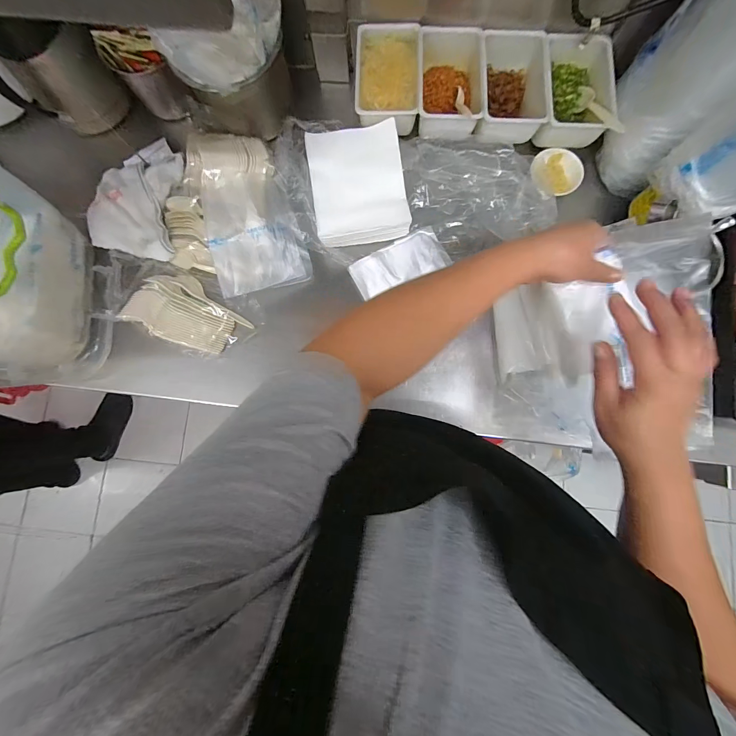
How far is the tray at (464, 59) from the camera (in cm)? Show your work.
Opposite edges: (452, 27), (450, 139)
Actual size ≈ 16.0 cm
Size in the image = √((452 − 450)² + (139 − 27)²) = 112 px
Focal length ≈ 330 px
Depth = focal length × actual size ÷ size in the image = 330 × 16.0 ÷ 112 = 47.1 cm
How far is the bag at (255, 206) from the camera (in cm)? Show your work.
Opposite edges: (216, 134), (271, 288)
Actual size ≈ 23.5 cm
Size in the image = √((271 − 216)² + (288 − 134)²) = 164 px
Depth = focal length × actual size ÷ size in the image = 330 × 23.5 ÷ 164 = 47.3 cm
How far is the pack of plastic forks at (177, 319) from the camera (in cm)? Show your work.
Opposite edges: (146, 279), (252, 331)
Actual size ≈ 17.2 cm
Size in the image = √((252 − 146)² + (331 − 279)²) = 118 px
Depth = focal length × actual size ÷ size in the image = 330 × 17.2 ÷ 118 = 48.1 cm
